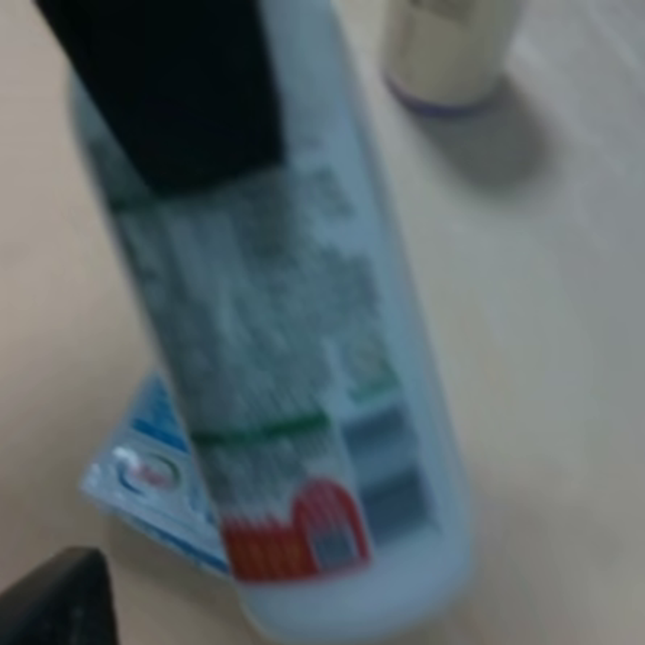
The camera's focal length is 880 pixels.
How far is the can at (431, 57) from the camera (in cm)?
47.2
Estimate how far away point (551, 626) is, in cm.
37.2
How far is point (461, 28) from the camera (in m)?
0.443
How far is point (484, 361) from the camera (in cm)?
42.1
